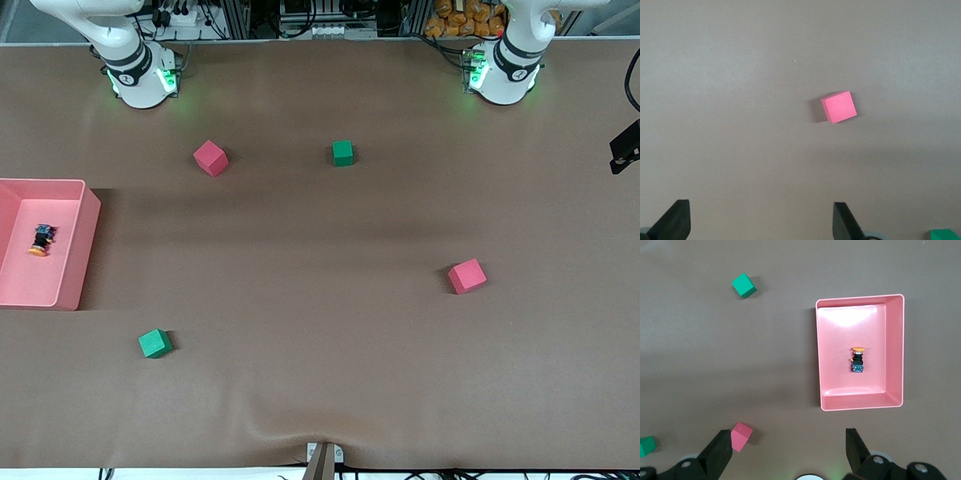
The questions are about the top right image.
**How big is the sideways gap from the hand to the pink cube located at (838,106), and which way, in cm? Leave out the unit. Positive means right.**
+15.0

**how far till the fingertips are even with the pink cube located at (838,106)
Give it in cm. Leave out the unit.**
40.1

